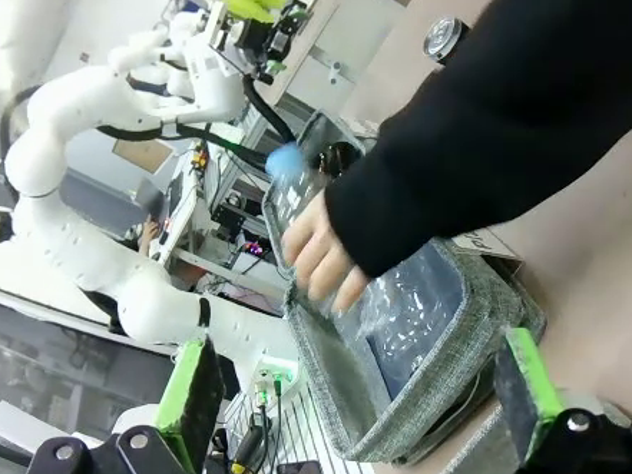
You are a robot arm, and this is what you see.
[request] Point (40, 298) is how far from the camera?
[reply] about 3.50 meters
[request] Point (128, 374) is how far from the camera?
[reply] about 3.89 meters
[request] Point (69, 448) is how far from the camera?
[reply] about 0.11 meters
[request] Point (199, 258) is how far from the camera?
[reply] about 2.29 meters
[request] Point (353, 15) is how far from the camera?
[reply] about 2.27 meters
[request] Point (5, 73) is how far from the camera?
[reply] about 3.68 meters
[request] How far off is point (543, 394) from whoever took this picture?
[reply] about 0.12 meters
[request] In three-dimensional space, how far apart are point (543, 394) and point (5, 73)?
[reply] about 4.67 meters
